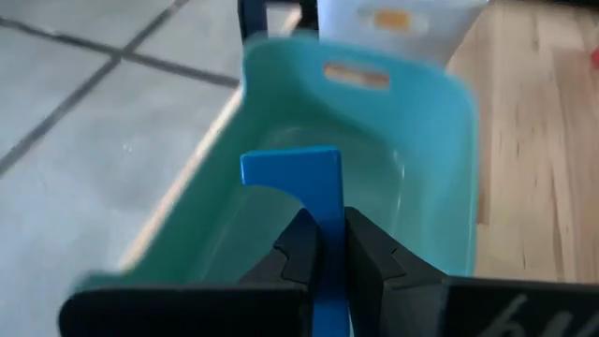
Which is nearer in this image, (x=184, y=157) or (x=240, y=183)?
(x=240, y=183)

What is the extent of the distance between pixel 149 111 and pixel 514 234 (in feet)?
4.943

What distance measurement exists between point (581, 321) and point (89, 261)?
4.231 feet

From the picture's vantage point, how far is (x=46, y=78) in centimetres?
152.1

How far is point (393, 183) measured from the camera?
22.3 centimetres

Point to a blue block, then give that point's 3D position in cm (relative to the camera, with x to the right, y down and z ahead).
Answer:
[295, 168], at (-0.2, -0.1, 8.7)

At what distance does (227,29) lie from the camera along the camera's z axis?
1760 mm

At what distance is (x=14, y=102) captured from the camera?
142.6cm

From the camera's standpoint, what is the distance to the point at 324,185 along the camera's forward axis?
87 millimetres

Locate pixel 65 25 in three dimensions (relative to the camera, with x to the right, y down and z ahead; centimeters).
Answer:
(-139.4, -86.2, 177.4)

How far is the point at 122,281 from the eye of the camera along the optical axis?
13.5cm

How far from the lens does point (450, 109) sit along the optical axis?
17.7 cm

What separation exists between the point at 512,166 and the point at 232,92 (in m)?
1.395

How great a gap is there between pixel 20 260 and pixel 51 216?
0.165m

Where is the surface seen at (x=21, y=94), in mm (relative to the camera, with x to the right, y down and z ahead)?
(-1362, -376, 1458)

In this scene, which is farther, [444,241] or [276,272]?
[444,241]

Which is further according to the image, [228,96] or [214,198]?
[228,96]

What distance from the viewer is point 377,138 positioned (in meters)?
0.235
